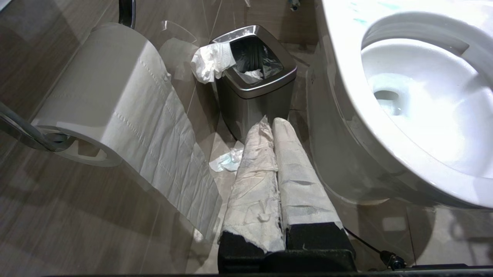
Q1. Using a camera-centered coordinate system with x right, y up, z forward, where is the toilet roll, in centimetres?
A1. (-10.0, 2.9, 18.2)

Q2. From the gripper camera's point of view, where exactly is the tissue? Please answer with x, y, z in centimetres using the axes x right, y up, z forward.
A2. (-9.0, 21.9, 64.5)

